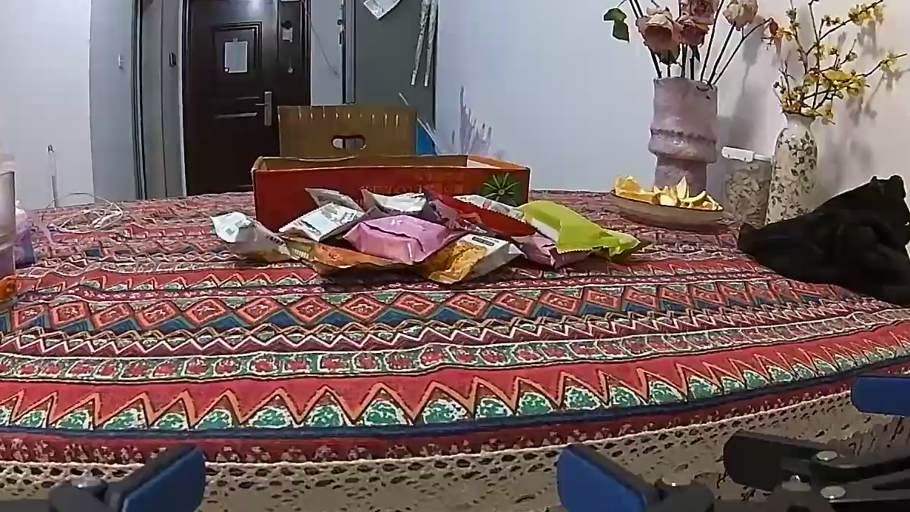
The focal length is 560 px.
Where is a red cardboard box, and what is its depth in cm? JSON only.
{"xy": [277, 179], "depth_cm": 58.3}
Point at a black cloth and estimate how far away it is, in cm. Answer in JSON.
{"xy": [849, 243], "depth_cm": 40.8}
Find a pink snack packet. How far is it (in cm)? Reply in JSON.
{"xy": [405, 239], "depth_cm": 43.4}
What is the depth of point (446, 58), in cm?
286.0
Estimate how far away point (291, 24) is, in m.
4.377
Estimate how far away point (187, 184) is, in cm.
468.3
